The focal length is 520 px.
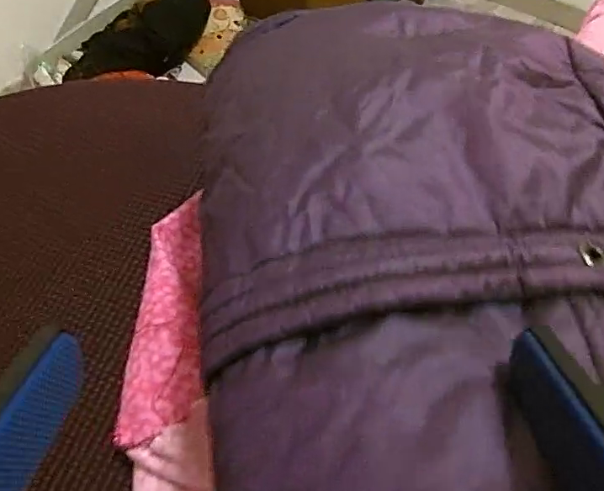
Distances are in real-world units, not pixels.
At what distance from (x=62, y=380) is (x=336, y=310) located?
0.217 ft

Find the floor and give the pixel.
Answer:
[506,7]

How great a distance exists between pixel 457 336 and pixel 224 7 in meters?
1.476

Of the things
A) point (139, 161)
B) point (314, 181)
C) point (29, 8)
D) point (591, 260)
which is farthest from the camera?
point (29, 8)

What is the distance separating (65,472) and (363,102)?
0.609ft

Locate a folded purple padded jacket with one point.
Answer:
[434,219]

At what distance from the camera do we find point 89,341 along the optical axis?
226 millimetres

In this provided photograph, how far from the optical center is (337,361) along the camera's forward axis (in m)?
0.120

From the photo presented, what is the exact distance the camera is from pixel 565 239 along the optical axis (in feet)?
0.423

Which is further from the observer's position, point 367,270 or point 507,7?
point 507,7

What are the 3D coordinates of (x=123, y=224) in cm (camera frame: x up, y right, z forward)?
(1.1, -10.0, 27.8)

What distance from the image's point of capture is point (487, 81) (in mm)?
167

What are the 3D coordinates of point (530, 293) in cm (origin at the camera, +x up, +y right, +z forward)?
(-1.3, 5.8, 12.2)

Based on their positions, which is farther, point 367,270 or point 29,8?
point 29,8

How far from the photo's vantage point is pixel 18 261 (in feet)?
0.842

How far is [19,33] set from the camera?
114.0 centimetres

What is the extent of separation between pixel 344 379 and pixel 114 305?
0.159 meters

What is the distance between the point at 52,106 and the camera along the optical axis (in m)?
0.360

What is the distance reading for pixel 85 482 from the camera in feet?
0.594
